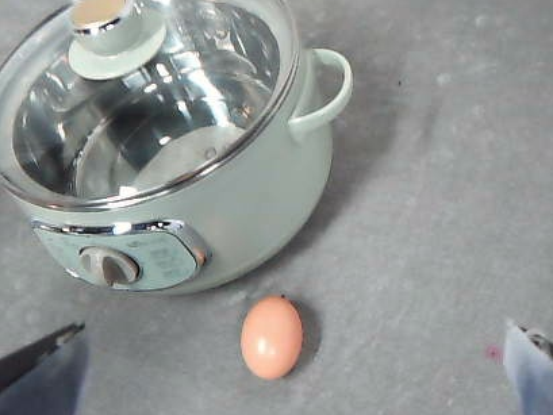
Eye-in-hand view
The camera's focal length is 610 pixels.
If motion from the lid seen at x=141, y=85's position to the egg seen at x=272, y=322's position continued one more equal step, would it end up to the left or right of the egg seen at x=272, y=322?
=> right
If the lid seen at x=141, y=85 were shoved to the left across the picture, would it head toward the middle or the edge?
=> the edge
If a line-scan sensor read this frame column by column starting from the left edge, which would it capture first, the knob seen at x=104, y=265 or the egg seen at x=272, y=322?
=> the knob
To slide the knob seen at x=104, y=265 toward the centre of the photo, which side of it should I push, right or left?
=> left
